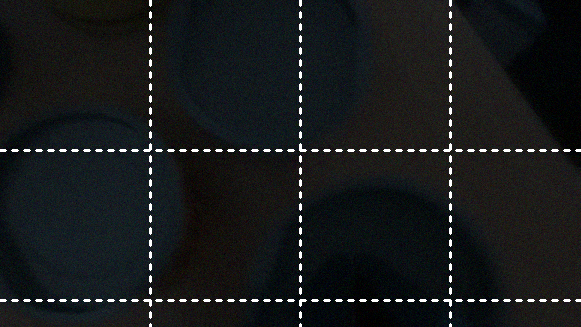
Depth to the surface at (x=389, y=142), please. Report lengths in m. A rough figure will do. 0.17
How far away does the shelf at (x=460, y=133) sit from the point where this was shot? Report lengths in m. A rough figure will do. 0.17
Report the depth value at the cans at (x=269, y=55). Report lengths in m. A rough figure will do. 0.15
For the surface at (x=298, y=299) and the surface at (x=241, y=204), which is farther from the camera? surface at (x=241, y=204)
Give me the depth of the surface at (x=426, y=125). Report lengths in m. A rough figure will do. 0.17
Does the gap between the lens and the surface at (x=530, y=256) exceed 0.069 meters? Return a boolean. true
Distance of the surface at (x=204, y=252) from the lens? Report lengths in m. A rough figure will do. 0.16
